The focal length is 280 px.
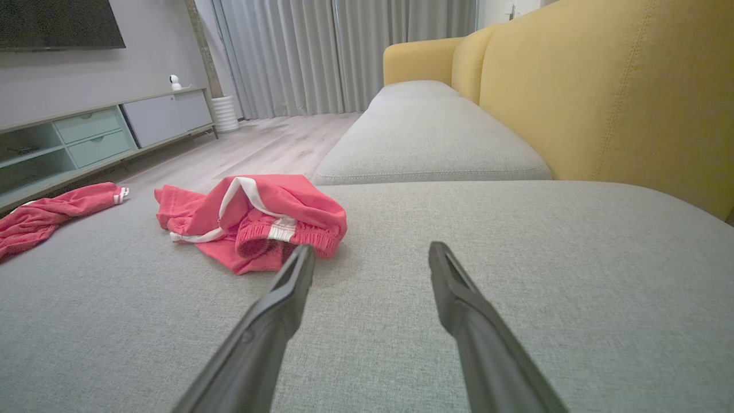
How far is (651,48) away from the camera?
409mm

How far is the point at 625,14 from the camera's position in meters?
0.43

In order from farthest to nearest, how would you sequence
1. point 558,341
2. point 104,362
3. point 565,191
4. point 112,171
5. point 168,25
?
point 168,25 → point 112,171 → point 565,191 → point 104,362 → point 558,341

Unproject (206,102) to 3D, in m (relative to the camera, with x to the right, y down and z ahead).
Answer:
(-1.564, -1.243, 2.716)

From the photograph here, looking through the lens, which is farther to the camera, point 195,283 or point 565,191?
point 565,191

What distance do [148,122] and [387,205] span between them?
253.3 cm

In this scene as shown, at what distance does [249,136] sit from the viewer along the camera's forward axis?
2.88 metres

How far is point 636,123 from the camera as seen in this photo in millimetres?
461

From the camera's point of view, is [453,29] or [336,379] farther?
[453,29]

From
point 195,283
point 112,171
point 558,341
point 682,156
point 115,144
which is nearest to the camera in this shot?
point 558,341

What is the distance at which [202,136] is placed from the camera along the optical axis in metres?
3.06

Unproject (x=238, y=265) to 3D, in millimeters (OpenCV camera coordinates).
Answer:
(-124, 34, 273)

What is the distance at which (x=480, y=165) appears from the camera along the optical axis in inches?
23.69

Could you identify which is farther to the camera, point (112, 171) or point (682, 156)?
point (112, 171)

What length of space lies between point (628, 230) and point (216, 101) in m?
3.50

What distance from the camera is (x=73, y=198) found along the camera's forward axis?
507 millimetres

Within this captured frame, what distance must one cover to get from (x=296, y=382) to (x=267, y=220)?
13.5 centimetres

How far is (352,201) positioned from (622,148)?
0.49 m

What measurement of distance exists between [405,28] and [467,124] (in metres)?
3.01

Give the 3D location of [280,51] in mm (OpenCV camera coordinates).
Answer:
(-1062, -2172, 3403)

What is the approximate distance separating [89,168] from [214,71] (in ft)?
5.96

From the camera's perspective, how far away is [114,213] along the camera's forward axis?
0.46 m

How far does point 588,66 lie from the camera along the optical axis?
0.51 metres
